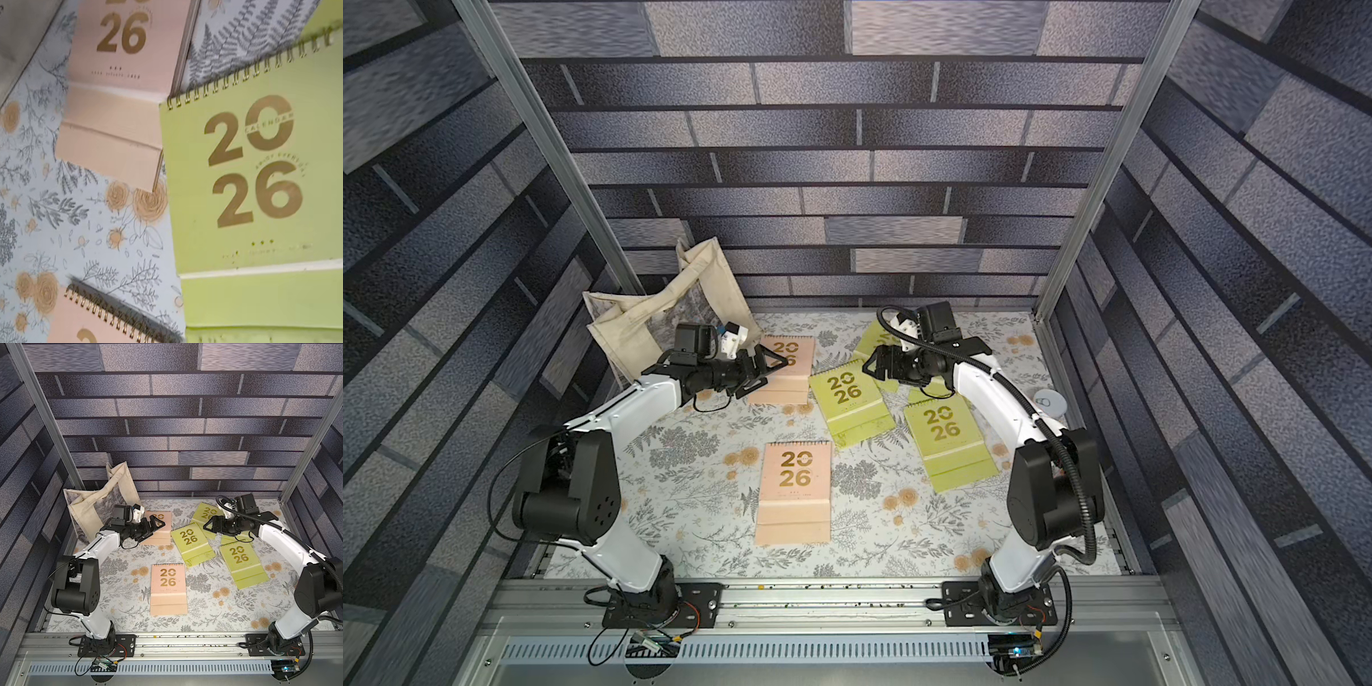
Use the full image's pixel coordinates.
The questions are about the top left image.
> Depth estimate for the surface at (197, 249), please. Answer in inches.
11.4 inches
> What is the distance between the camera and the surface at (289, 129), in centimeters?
25.9 centimeters
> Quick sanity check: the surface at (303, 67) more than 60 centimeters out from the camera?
No
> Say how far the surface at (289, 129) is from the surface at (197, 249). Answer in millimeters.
108 millimeters
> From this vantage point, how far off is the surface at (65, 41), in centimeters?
44.5 centimeters
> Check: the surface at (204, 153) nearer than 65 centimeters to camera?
Yes
